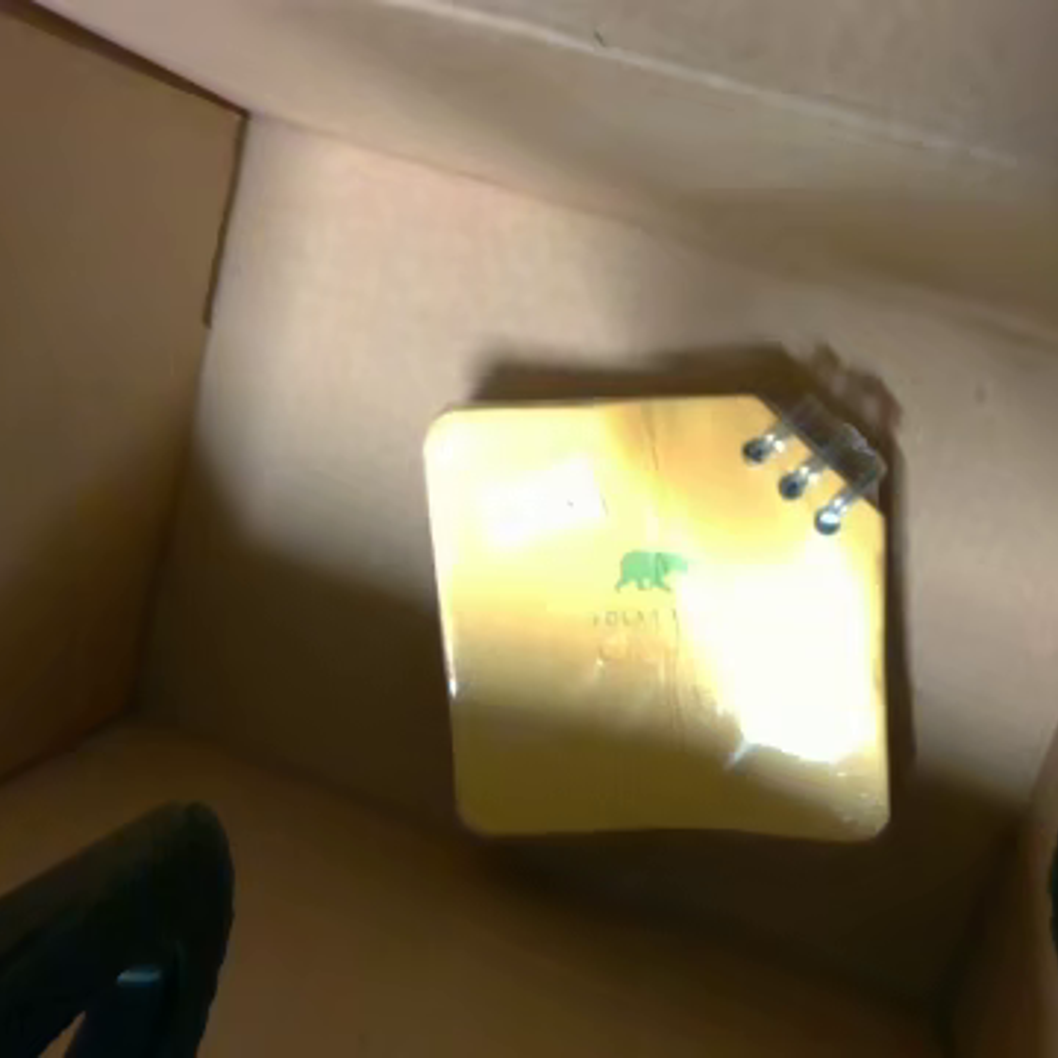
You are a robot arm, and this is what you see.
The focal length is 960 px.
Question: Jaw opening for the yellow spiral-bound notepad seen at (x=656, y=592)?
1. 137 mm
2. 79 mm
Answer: 2. 79 mm

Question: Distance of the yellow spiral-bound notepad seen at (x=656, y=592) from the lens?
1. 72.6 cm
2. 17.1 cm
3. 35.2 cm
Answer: 2. 17.1 cm

